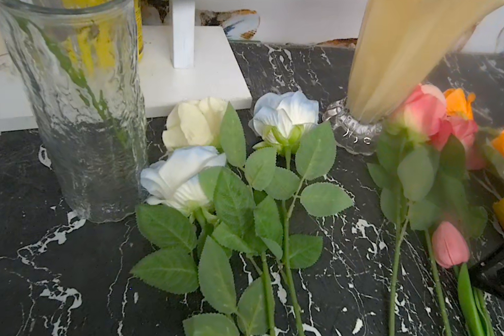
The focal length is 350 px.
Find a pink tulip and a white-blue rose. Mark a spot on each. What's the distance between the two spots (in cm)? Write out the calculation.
Pink tulip: at (452, 252), depth: about 35.9 cm
White-blue rose: at (285, 115), depth: about 38.0 cm
Gap across the image: about 21.9 cm
Depth gap = 38.0 - 35.9 = 2.1 cm
Total distance = sqrt(gap across the image^2 + depth gap^2) = sqrt(21.9^2 + 2.1^2) = 22.0 cm
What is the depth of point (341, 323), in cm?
32.2
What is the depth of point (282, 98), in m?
0.388
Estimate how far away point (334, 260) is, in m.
0.360
